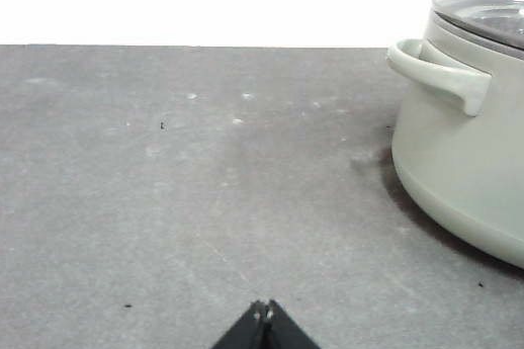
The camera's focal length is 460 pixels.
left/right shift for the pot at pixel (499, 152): 13 centimeters to the right
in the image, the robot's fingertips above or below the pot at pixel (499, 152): below
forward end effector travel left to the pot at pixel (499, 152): 14 centimeters
